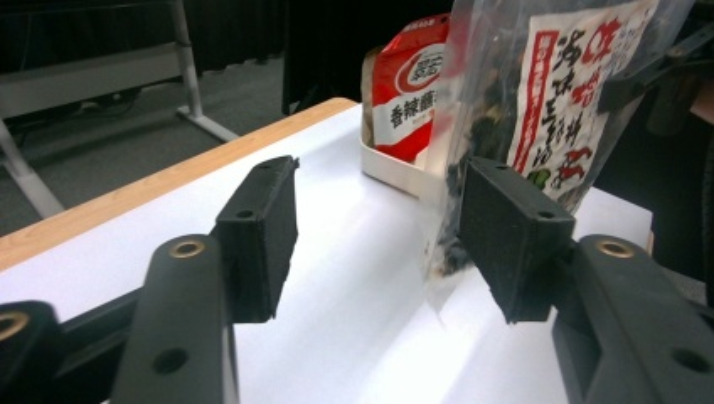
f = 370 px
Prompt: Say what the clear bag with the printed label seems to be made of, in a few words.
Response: Clear, flexible plastic

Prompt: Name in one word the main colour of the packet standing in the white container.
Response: Red

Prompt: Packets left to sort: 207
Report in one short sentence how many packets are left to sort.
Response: There are 207 packets left to sort.

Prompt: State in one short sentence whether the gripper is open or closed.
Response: The gripper is open.

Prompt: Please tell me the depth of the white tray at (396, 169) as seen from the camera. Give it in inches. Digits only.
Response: 18.9

